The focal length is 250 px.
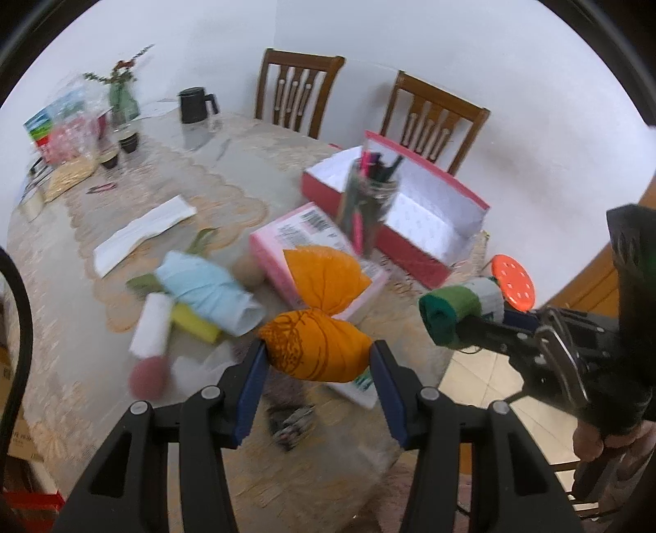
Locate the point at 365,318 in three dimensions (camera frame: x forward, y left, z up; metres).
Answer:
(0.299, -0.058, -0.046)

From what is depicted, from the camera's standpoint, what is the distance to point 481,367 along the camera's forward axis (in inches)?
41.30

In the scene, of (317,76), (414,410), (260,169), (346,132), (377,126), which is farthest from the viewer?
(346,132)

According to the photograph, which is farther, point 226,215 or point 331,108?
point 331,108

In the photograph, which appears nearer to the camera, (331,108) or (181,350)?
(181,350)

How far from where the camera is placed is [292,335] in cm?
10.9

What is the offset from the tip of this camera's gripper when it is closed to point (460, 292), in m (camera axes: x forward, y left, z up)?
(0.014, -0.093, 0.027)

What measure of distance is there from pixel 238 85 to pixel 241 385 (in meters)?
1.553

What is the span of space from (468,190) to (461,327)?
0.309 m

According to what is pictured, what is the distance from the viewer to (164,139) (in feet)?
1.703

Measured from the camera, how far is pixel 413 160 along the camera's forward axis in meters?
0.389

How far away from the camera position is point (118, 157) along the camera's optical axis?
17.27 inches

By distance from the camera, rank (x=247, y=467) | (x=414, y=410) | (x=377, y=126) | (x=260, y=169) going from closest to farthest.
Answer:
(x=414, y=410)
(x=247, y=467)
(x=260, y=169)
(x=377, y=126)

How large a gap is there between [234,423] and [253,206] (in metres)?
0.366

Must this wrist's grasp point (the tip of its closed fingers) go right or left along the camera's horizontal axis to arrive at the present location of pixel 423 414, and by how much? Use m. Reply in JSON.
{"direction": "right", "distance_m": 0.035}

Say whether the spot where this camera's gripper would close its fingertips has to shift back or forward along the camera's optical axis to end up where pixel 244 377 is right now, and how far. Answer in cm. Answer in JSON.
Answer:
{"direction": "back", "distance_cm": 4.3}

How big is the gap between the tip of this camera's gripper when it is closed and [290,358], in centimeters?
2.6

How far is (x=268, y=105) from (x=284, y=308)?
1.181 m

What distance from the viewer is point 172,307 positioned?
24.6cm

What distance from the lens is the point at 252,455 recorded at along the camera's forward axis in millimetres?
197

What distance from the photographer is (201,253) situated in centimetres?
32.2

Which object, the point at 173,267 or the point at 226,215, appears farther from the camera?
the point at 226,215

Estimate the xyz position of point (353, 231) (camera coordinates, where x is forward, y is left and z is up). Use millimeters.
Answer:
(293, -43, 57)

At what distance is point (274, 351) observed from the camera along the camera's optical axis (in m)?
0.110

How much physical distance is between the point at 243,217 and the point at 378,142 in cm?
28.6

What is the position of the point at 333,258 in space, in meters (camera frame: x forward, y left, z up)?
(0.125, -0.008, 0.011)

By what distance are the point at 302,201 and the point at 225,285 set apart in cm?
21.6
